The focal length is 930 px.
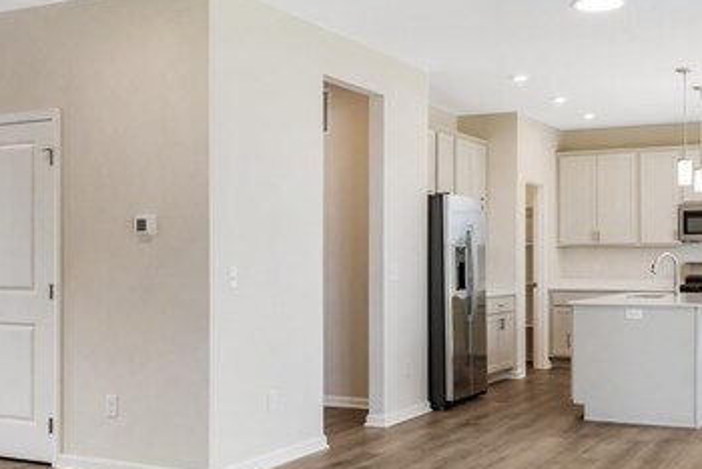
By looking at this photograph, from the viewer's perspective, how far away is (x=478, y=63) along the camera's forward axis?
6878mm

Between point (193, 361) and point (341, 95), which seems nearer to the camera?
point (193, 361)

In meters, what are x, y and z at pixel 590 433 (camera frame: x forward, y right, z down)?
(6.20, 1.61, 1.35)

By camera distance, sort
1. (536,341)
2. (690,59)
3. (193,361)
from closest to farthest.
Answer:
(193,361)
(690,59)
(536,341)

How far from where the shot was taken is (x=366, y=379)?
23.9 feet

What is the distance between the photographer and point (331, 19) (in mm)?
5628

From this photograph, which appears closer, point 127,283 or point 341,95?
point 127,283

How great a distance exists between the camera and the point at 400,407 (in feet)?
22.1

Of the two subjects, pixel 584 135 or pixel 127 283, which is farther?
pixel 584 135

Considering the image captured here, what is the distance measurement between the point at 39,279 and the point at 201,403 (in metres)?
1.32

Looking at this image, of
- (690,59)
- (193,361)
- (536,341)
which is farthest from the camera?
(536,341)

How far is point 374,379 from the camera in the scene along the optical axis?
21.6ft

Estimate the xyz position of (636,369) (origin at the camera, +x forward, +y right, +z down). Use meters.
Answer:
(6.53, 2.02, 0.96)

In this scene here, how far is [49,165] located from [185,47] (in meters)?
1.13

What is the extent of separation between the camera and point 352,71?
6.16 metres

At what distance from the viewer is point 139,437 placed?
4.93 m

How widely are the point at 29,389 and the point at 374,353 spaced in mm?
2402

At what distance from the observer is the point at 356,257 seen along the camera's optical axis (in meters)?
7.28

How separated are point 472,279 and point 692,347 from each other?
1901 mm

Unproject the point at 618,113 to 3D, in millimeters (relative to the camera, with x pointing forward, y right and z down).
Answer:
(9268, 2667, -1206)

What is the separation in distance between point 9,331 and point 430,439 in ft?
8.88

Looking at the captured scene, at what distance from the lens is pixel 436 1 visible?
523 centimetres

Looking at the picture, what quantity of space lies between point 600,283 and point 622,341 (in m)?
3.57
